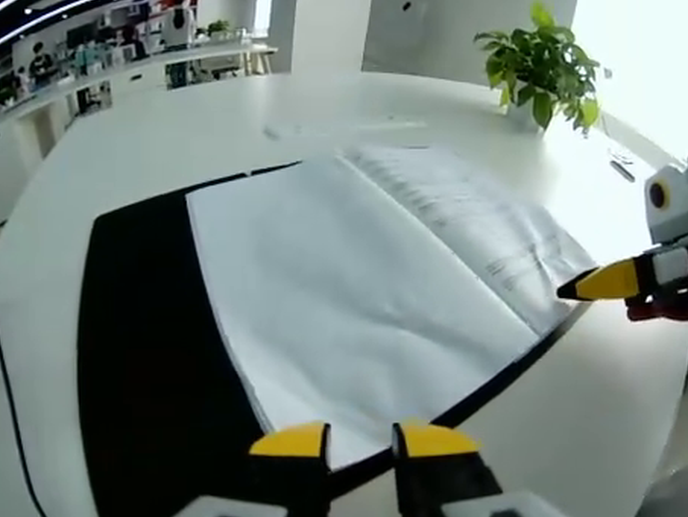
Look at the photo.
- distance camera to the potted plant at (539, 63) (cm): 60.1
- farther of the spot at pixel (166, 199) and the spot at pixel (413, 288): spot at pixel (166, 199)
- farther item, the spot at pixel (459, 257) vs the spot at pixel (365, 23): spot at pixel (365, 23)
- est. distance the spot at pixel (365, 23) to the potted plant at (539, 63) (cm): 249.9
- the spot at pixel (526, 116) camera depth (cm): 71.5
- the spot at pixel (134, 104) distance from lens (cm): 66.6
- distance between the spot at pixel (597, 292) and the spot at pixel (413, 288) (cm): 14.0
